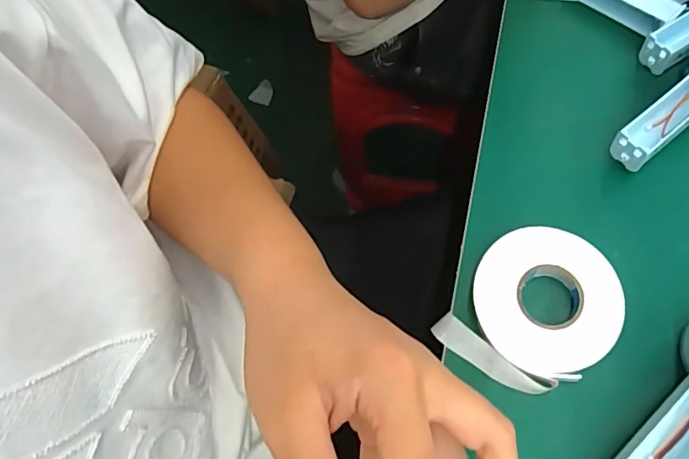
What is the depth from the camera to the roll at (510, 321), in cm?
32.9
